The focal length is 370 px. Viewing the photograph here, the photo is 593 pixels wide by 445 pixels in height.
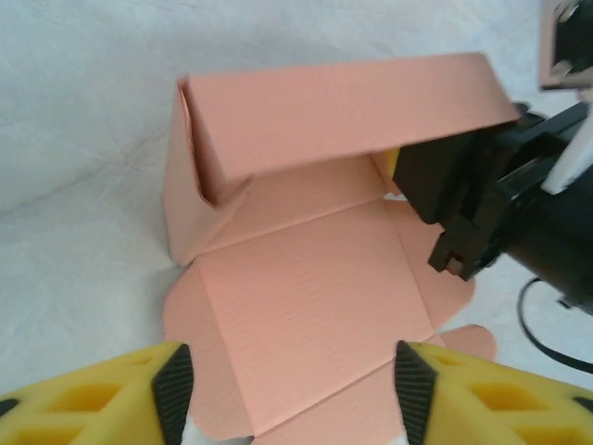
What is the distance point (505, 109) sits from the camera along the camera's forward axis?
16.2 cm

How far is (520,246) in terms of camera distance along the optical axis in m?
0.164

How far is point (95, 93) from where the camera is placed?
0.640 ft

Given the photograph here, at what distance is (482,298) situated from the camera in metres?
0.321

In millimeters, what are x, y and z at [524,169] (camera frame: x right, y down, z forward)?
(98, -23, 151)

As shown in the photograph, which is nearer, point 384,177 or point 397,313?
point 397,313

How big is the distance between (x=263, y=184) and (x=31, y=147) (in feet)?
0.400

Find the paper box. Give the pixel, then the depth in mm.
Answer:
(314,277), 228 mm

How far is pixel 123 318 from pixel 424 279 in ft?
0.673

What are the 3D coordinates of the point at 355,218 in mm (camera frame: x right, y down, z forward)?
(45, -4, 256)

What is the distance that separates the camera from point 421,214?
20.5cm

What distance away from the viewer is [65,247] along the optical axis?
17.2cm

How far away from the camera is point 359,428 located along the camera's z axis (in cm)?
21.6

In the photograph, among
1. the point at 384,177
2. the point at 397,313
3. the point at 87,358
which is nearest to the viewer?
the point at 87,358

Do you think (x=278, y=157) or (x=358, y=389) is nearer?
(x=278, y=157)

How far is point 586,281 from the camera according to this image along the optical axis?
0.479 feet

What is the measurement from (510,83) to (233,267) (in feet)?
1.425

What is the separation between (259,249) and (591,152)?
6.34 inches
